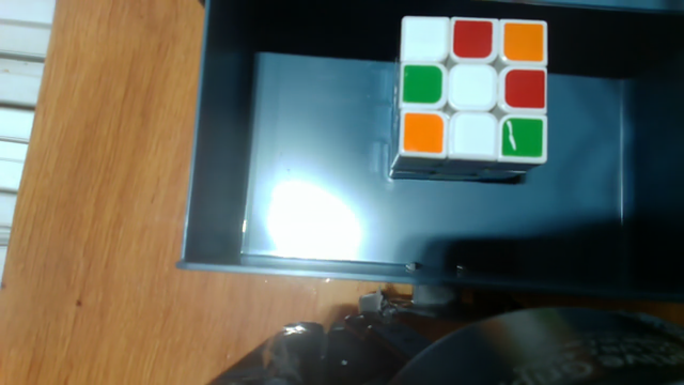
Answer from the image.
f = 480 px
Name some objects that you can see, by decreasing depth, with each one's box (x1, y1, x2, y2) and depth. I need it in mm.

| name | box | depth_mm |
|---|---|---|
| dark metal tray | [178, 0, 684, 301] | 249 |
| rubik's cube | [391, 16, 548, 180] | 195 |

